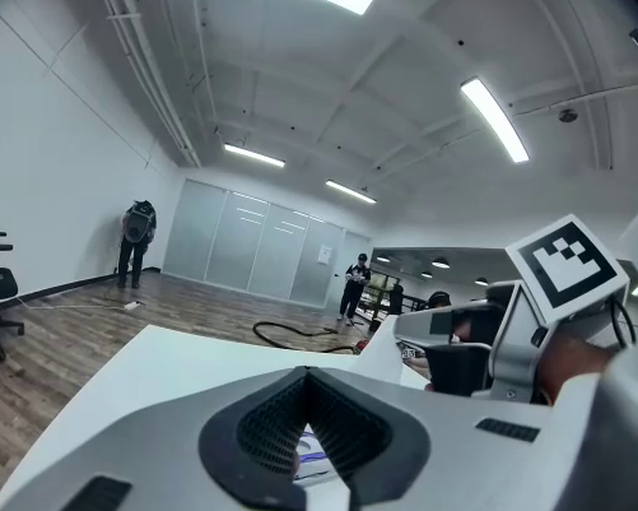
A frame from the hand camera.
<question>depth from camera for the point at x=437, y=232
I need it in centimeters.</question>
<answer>Around 354.4 cm.</answer>
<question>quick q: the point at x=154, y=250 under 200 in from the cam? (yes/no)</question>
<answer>Yes.</answer>
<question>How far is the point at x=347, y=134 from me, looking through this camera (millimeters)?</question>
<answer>Around 3413 mm.</answer>
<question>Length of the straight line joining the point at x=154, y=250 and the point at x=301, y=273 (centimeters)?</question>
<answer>Around 345.8 cm.</answer>
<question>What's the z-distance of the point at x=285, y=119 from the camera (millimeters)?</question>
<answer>Around 3308 mm.</answer>
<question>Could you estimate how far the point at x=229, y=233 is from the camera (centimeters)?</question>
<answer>Around 421.5 cm.</answer>
